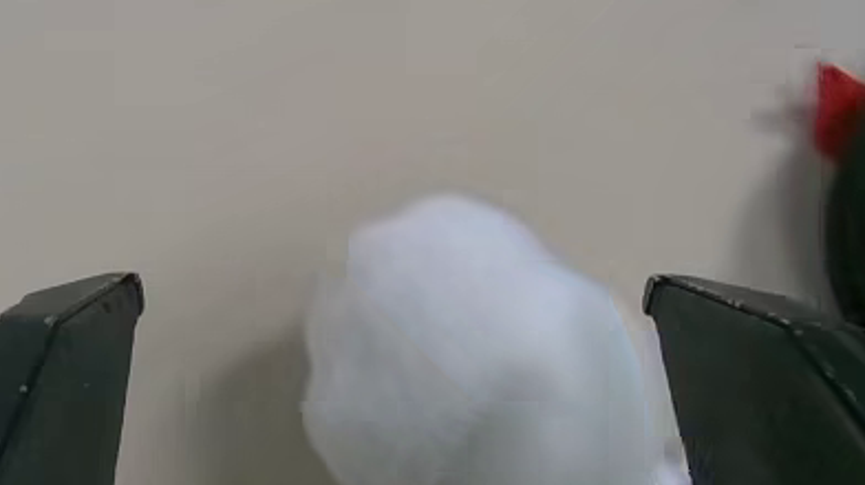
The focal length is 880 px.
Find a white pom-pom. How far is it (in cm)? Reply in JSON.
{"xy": [475, 389], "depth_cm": 11.9}
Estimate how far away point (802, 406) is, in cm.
7.2
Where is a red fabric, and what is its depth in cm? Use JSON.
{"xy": [844, 98], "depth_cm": 20.7}
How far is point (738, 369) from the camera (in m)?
0.083
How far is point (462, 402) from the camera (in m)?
0.120
